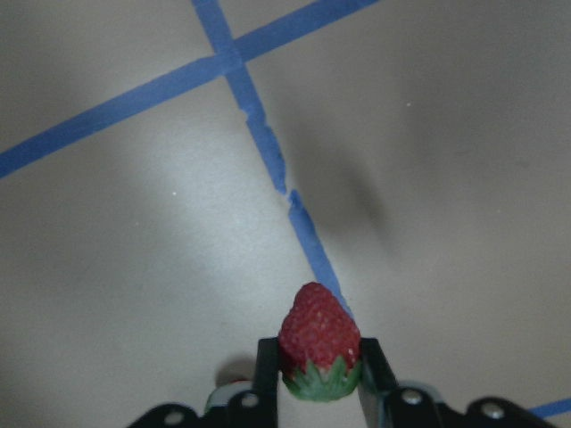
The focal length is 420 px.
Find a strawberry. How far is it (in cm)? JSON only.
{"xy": [319, 334], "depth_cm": 13.7}
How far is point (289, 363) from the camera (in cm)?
13.8
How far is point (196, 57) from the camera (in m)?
0.173
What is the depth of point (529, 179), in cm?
18.7
